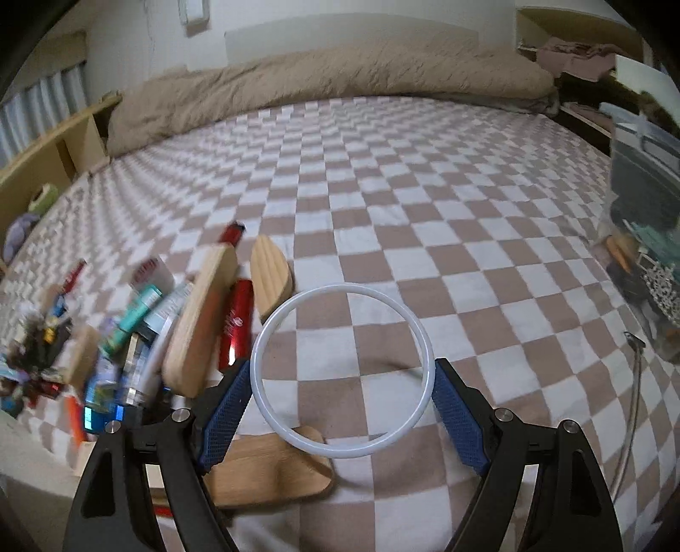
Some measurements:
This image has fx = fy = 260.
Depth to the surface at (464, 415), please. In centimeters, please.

7.2

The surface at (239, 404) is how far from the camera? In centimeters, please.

9.1

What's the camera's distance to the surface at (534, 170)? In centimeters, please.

35.4

